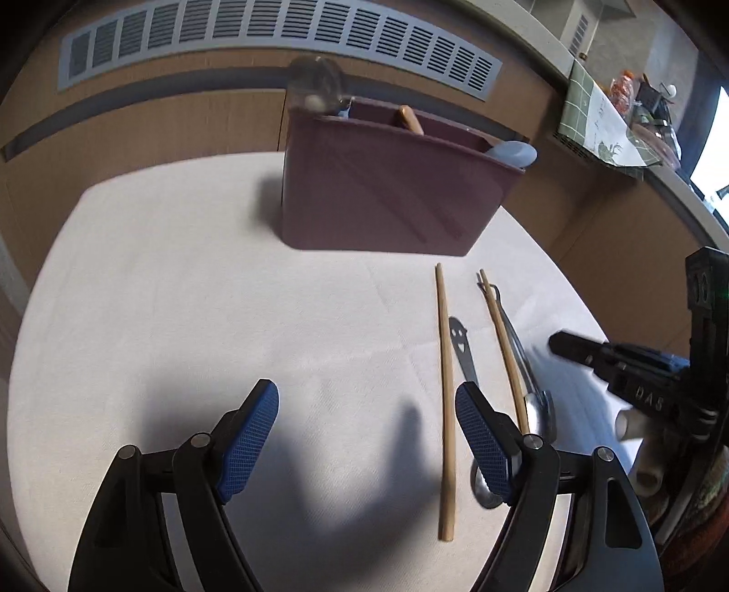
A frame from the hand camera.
Relative to the camera, the spot at pixel (382, 380) sits at a depth of 15.6 centimeters.
Seen from the camera, the spot at pixel (351, 225) lies at a depth of 19.8 centimeters.
Relative to the camera, the spot at pixel (403, 442) sits at a depth of 13.6 centimeters.
As far as I can tell, the spot at pixel (223, 443) is 6.8 centimeters from the camera.
